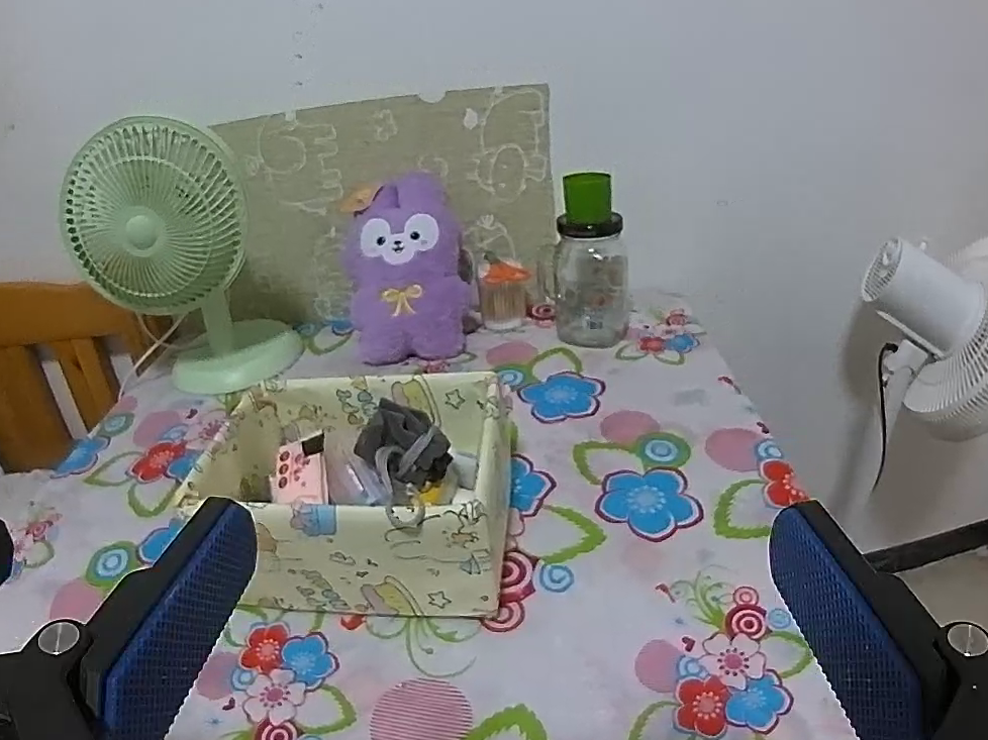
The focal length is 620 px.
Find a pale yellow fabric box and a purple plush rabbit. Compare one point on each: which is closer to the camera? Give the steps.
Pale yellow fabric box: at (322, 558), depth ≈ 33.5 cm
Purple plush rabbit: at (401, 257), depth ≈ 67.7 cm
Comparison: 33.5 < 67.7
Answer: pale yellow fabric box
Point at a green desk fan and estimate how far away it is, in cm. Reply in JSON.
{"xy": [154, 198], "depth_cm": 51.8}
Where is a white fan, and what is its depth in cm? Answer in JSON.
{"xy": [979, 316], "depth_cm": 61.5}
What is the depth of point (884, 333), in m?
0.850
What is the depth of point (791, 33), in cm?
67.2
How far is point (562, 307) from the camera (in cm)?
68.9
